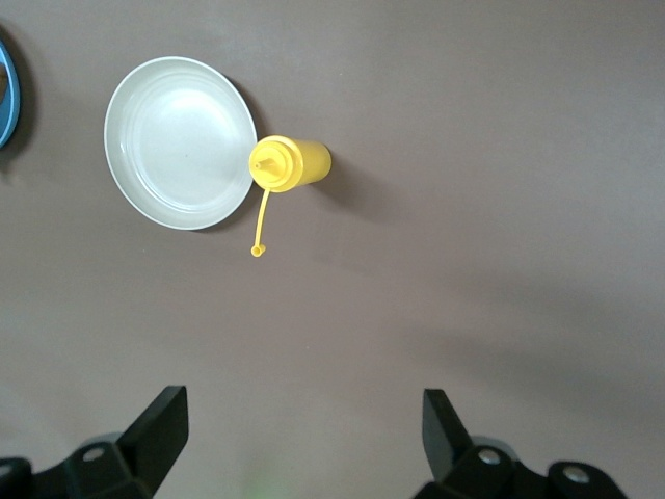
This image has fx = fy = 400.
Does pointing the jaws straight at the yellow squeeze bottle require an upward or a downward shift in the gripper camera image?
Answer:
up
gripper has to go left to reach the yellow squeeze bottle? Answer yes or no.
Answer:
yes
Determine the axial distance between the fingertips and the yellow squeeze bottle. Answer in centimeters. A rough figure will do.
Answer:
18 cm
